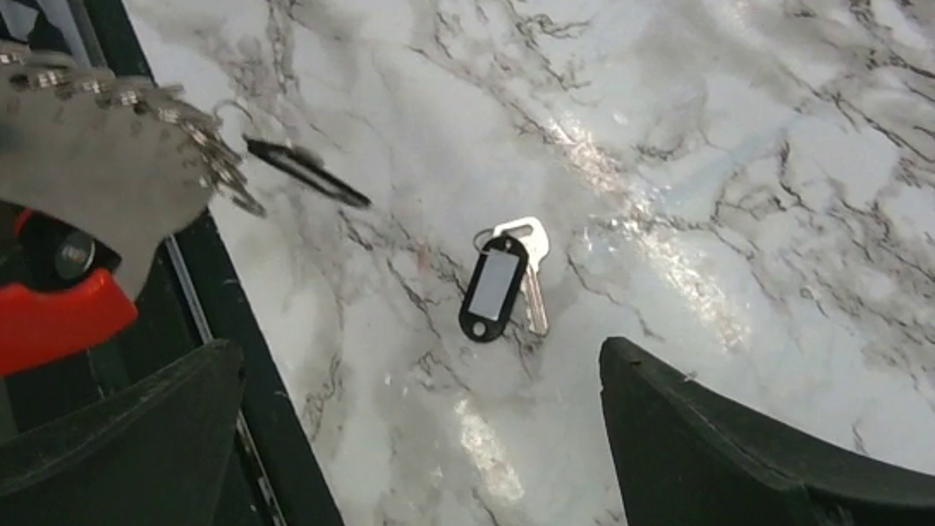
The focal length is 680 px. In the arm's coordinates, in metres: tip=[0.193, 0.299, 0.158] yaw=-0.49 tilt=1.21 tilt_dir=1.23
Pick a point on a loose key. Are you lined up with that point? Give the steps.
Loose key: at (495, 287)
Going straight down, the gripper lands at: (554, 414)
Offset right in the picture ~ -0.022 m
Offset up in the picture ~ 0.056 m
Picture right, in the arm's axes = (cos(yaw), sin(yaw)) = (cos(-0.49), sin(-0.49)) = (0.882, -0.471)
Picture up, in the arm's axes = (-sin(yaw), cos(yaw)) = (0.471, 0.882)
Move = offset right * picture right + offset up * picture up = -0.022 * (0.882, -0.471) + 0.056 * (0.471, 0.882) = (0.007, 0.060) m
Target = tip + move = (0.193, 0.299) + (0.007, 0.060) = (0.200, 0.359) m
Distance to move = sqrt(0.007**2 + 0.060**2) = 0.060 m
Lined up (within 0.02 m)? 0.060 >= 0.02, so no
